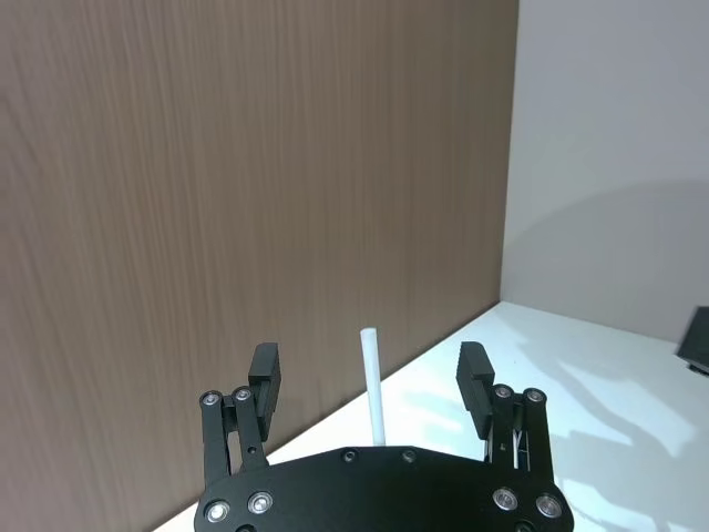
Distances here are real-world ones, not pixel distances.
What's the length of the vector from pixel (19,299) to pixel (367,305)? 34.4 cm
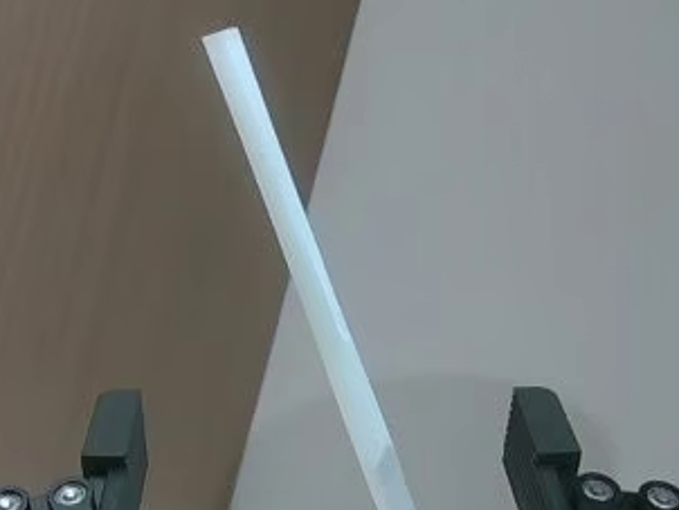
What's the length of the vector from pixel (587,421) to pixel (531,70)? 30.8 cm
